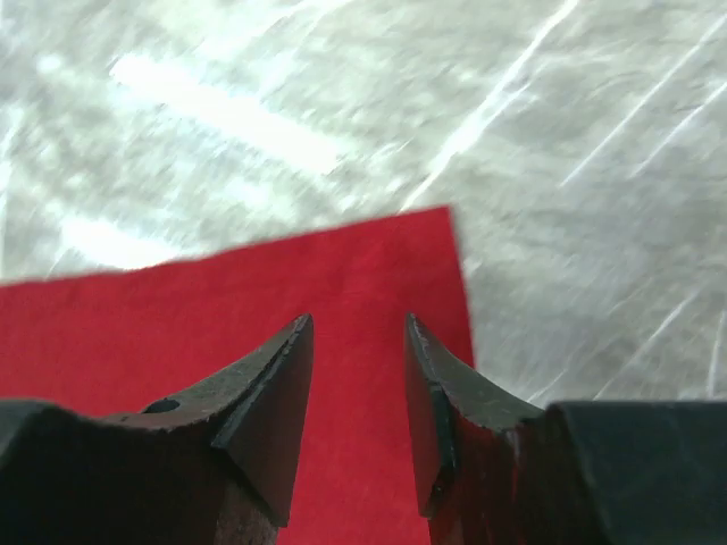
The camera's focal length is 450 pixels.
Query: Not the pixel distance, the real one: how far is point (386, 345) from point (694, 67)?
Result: Around 6.2 inches.
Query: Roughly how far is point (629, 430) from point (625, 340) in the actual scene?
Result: approx 6.8 inches
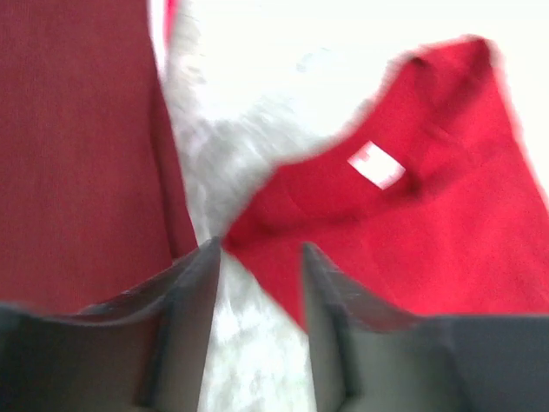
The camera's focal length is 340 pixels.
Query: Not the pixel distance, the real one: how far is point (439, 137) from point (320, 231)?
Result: Around 5.1 inches.
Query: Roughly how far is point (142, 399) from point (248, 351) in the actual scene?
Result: approx 8.3 inches
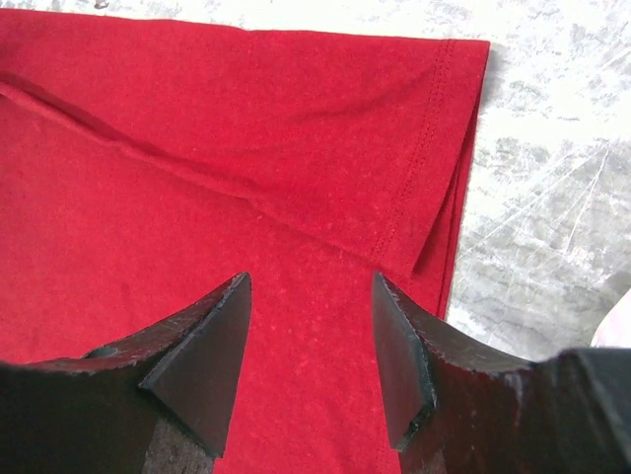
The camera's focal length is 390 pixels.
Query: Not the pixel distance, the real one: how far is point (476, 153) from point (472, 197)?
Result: Around 1.0 inches.
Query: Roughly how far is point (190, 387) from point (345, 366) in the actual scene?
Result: approx 7.2 inches
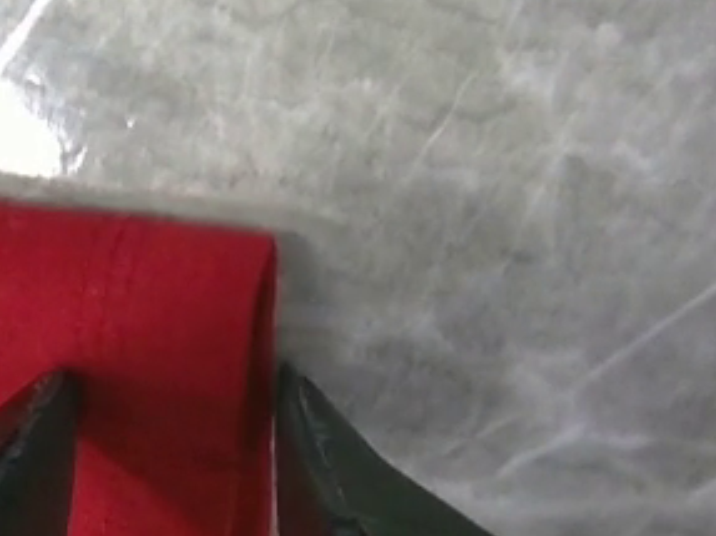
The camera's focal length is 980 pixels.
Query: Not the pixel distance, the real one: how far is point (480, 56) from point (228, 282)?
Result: Around 1.8 inches.
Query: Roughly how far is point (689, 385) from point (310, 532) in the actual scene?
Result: approx 2.8 inches
